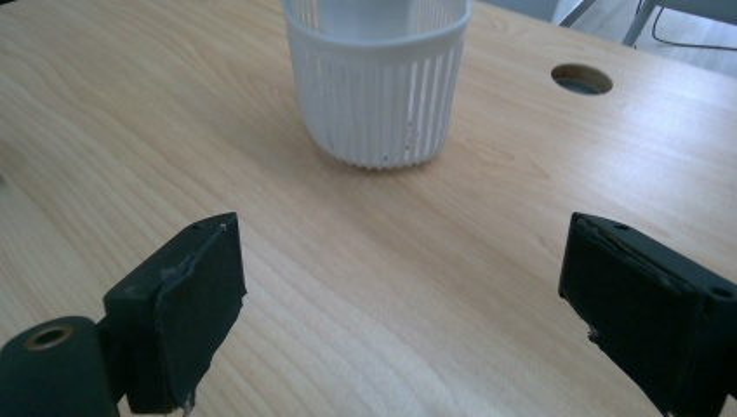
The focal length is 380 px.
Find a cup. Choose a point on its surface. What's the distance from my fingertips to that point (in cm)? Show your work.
Where the fingertips would meet: at (397, 230), depth ~ 11.2 cm
Cup: at (379, 103), depth ~ 20.0 cm
Ahead = object depth - fingertip depth = 20.0 - 11.2 = 8.8 cm
Right of the fingertips ~ -0.3 cm
Down from the fingertips ~ -6.2 cm
Straight-line distance = sqrt(ahead**2 + right**2 + down**2) = sqrt(8.8**2 + (-0.3)**2 + (-6.2)**2) = 10.8 cm
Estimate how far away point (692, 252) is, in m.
0.21
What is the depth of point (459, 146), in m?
0.26
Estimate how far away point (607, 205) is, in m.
0.23
